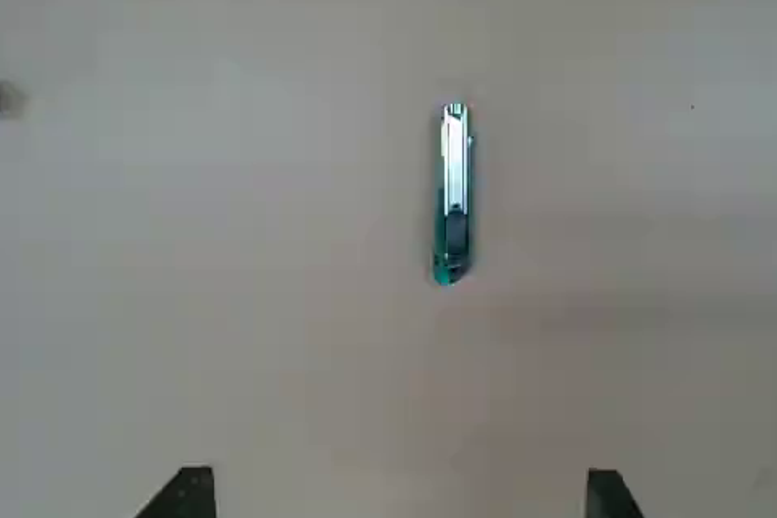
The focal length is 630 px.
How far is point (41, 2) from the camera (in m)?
0.574
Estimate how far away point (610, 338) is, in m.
0.635
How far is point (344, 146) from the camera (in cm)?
60.1
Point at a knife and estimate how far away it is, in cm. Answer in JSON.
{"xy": [455, 195], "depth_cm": 59.7}
